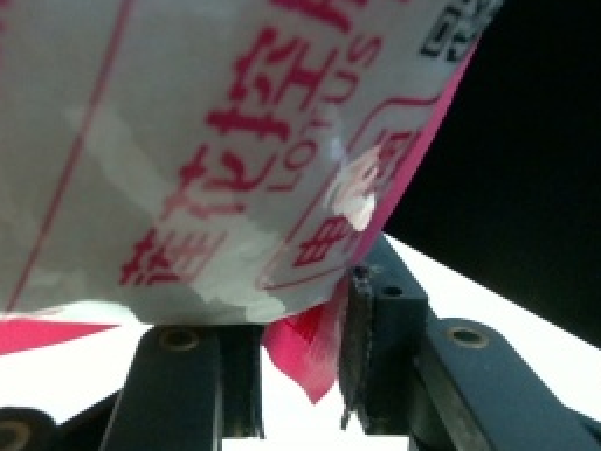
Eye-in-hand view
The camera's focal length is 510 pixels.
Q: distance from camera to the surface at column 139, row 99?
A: approximately 4.2 centimetres
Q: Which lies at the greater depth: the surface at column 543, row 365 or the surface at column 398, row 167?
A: the surface at column 543, row 365
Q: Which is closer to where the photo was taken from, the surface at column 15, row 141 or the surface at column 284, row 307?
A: the surface at column 15, row 141
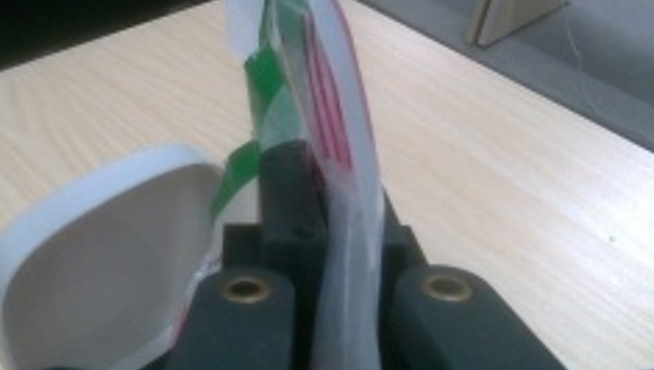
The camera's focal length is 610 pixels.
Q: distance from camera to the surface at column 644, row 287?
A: approximately 39.1 centimetres
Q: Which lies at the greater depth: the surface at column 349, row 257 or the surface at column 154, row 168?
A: the surface at column 154, row 168
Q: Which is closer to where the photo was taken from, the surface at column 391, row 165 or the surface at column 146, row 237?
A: the surface at column 146, row 237
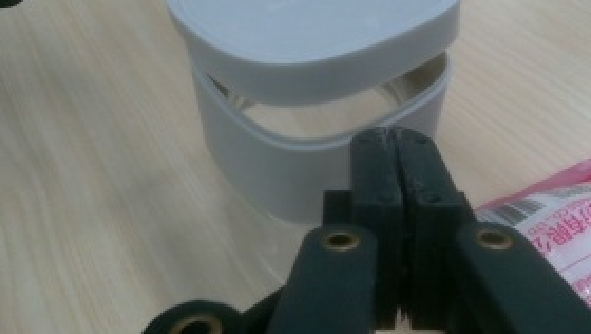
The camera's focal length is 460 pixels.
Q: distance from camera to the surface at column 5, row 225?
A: approximately 22.9 centimetres
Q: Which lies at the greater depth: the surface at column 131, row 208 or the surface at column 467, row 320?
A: the surface at column 131, row 208
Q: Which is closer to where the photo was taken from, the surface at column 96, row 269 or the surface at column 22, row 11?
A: the surface at column 96, row 269
